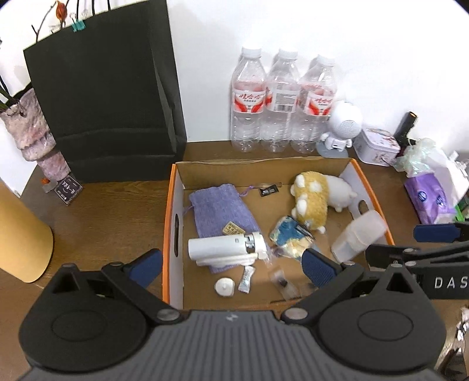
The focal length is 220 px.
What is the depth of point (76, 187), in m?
0.398
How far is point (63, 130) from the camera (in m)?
0.302
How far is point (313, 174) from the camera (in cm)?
35.2
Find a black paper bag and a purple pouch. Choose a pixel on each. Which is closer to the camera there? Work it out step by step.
Black paper bag: pixel (105, 82), depth: about 24.9 cm
Purple pouch: pixel (217, 205), depth: about 36.4 cm
Comparison: 24.9 < 36.4
Closer to the camera: black paper bag
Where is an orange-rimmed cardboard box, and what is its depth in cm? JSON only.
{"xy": [188, 283], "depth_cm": 30.1}
